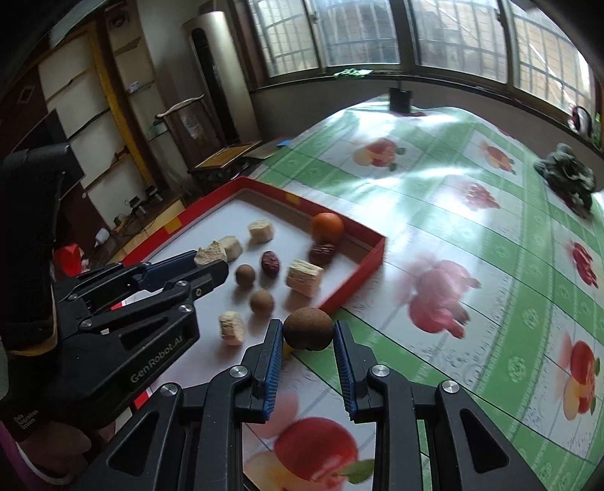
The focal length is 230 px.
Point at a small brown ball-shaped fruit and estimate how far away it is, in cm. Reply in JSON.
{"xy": [307, 328], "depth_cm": 11.2}
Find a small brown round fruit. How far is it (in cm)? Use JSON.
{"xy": [244, 275], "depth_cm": 21.0}
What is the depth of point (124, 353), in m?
0.063
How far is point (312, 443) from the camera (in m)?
0.129
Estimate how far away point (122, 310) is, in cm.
8.7
